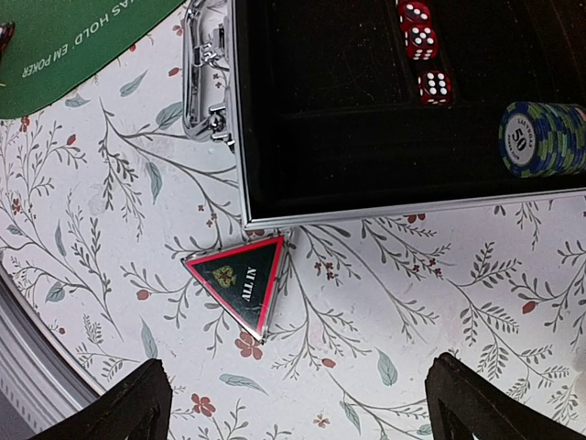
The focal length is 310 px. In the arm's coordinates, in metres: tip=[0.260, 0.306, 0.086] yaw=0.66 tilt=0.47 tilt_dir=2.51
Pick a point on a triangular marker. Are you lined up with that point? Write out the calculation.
Triangular marker: pixel (240, 280)
Spot straight below the gripper: (317, 312)
Gap right in the image ≈ -0.041 m
Gap up in the image ≈ 0.020 m
Image right, in the arm's axes = (cos(yaw), sin(yaw)) = (cos(0.66), sin(0.66)) = (0.790, 0.613)
Image up, in the arm's axes = (-sin(yaw), cos(yaw)) = (-0.613, 0.790)
Move = gap right × image right + gap up × image up = -0.041 × (0.790, 0.613) + 0.020 × (-0.613, 0.790) = (-0.045, -0.009) m
New position = tip + move = (0.260, 0.306) + (-0.045, -0.009) = (0.215, 0.297) m
Length of the move = √((-0.045)² + (-0.009)²) = 0.046 m
Lined up (within 0.02 m)? 0.046 ≥ 0.02, so no
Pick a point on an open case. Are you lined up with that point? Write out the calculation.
Open case: pixel (320, 137)
Spot straight below the gripper: (317, 312)
Gap right in the image ≈ 0.005 m
Gap up in the image ≈ 0.095 m
Image right, in the arm's axes = (cos(yaw), sin(yaw)) = (cos(0.66), sin(0.66)) = (0.790, 0.613)
Image up, in the arm's axes = (-sin(yaw), cos(yaw)) = (-0.613, 0.790)
Move = gap right × image right + gap up × image up = 0.005 × (0.790, 0.613) + 0.095 × (-0.613, 0.790) = (-0.054, 0.078) m
New position = tip + move = (0.260, 0.306) + (-0.054, 0.078) = (0.206, 0.384) m
Length of the move = √((-0.054)² + 0.078²) = 0.095 m
Lined up (within 0.02 m)? 0.095 ≥ 0.02, so no
